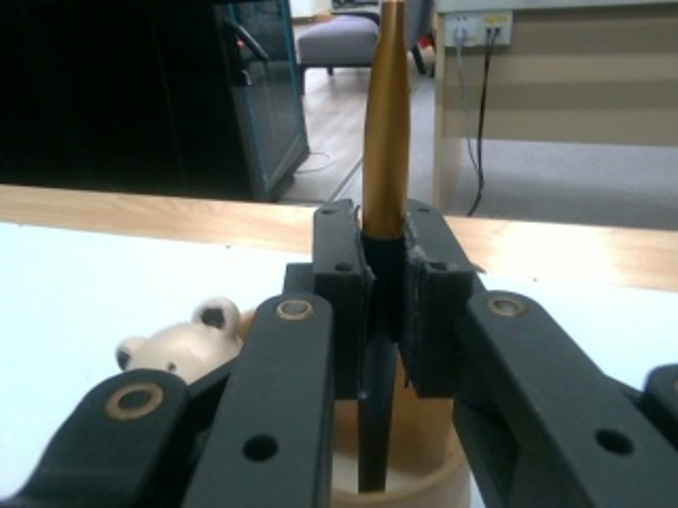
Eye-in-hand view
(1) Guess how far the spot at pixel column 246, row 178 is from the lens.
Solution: The spot at pixel column 246, row 178 sits about 152.1 centimeters away.
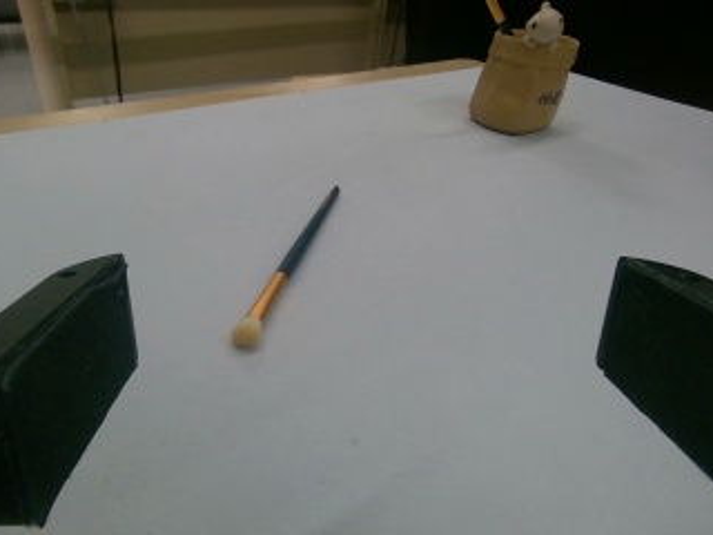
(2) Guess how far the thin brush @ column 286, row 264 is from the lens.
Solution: The thin brush @ column 286, row 264 sits about 24.1 centimeters away.
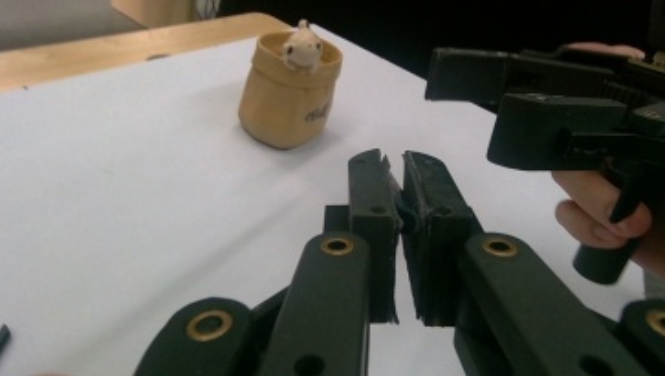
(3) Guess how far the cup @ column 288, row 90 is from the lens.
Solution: The cup @ column 288, row 90 sits about 31.5 centimeters away.
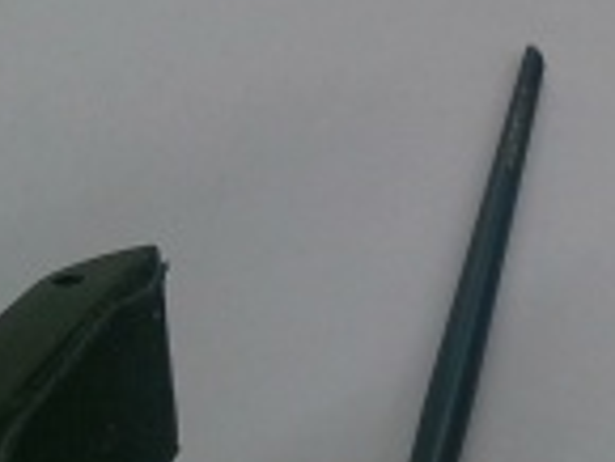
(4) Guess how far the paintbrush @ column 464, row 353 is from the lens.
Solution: The paintbrush @ column 464, row 353 sits about 16.0 centimeters away.
